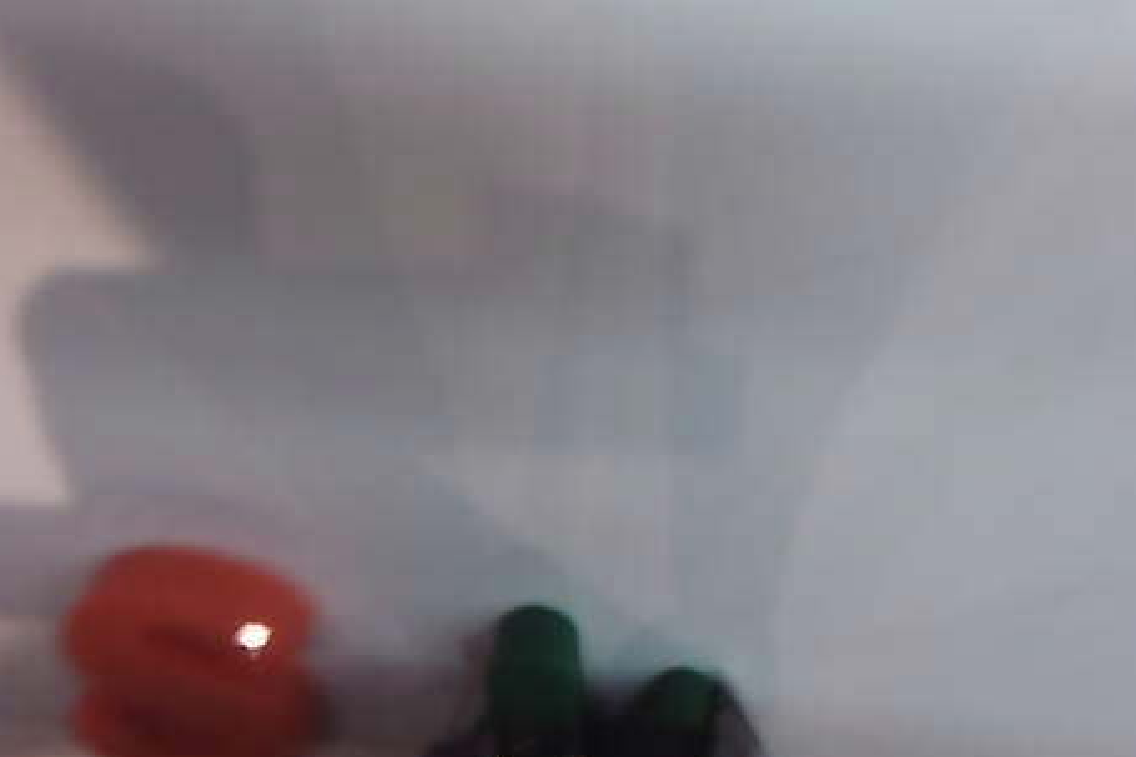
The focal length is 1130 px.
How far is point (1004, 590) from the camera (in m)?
0.092
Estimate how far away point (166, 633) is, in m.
0.091
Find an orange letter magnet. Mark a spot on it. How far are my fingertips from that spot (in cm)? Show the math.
Where the fingertips would meet: at (602, 713), depth ≈ 9.6 cm
Orange letter magnet: at (186, 668), depth ≈ 9.3 cm
Ahead = object depth - fingertip depth = 9.3 - 9.6 = -0.3 cm
Right of the fingertips ≈ -3.3 cm
Down from the fingertips ≈ -0.5 cm
Distance = √(ahead² + right² + down²) = √((-0.3)² + (-3.3)² + (-0.5)²) = 3.4 cm
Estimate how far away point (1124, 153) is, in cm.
7.4
